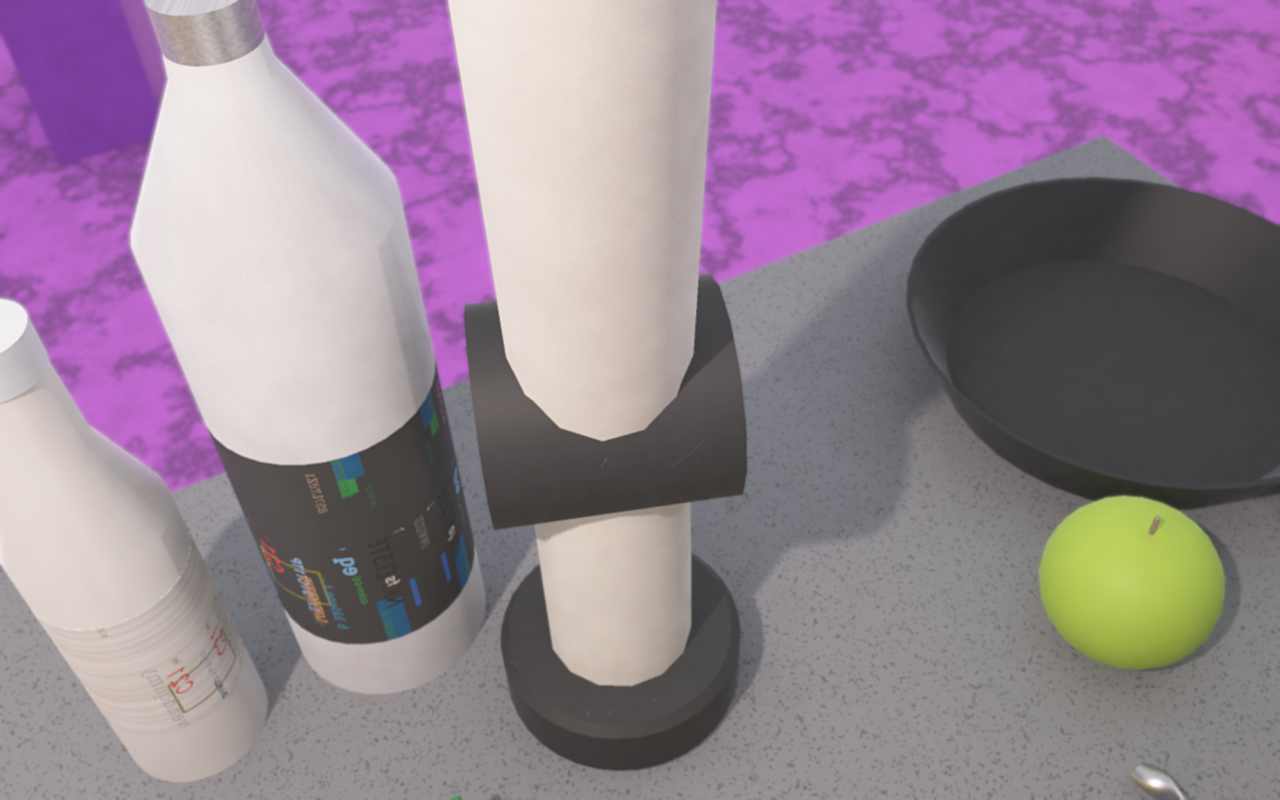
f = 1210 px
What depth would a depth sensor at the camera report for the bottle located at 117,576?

approx. 16.4 inches

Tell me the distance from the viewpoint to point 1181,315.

approx. 27.1 inches

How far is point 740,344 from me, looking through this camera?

approx. 27.1 inches

